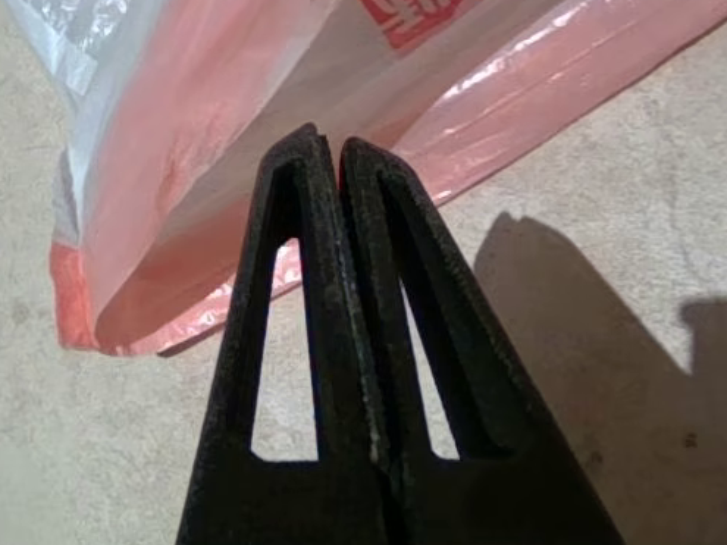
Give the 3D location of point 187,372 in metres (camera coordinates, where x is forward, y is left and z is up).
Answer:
(0.215, 0.041, -0.023)

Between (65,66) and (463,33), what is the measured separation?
10.7 centimetres

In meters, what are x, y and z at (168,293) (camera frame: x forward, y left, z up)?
(0.182, 0.039, -0.004)

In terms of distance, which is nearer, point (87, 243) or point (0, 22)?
point (87, 243)

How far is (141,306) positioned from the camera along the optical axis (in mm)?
183

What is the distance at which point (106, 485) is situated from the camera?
0.719 ft

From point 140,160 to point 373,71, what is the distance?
0.153ft

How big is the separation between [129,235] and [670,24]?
10.6cm

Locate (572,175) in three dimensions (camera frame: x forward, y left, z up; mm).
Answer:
(192, -40, 19)

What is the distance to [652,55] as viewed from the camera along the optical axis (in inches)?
7.02

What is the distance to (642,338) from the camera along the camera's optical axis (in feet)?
0.601

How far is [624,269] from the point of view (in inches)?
7.32

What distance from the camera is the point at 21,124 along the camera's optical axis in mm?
242

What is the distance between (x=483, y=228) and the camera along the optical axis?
7.69 inches

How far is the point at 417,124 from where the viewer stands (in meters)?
0.181

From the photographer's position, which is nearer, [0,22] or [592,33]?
[592,33]

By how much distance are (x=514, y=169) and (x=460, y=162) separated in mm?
15

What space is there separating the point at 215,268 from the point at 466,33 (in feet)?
0.211

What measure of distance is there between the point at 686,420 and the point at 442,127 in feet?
0.227

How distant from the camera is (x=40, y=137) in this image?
23.9 centimetres
